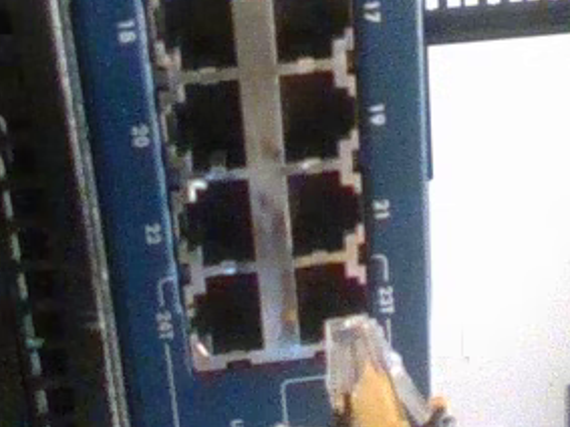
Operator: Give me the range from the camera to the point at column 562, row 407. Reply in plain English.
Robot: Around 3702 millimetres.
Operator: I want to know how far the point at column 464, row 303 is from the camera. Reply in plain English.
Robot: Approximately 3499 millimetres.
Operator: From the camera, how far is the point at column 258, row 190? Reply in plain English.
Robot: Somewhere near 165 millimetres.
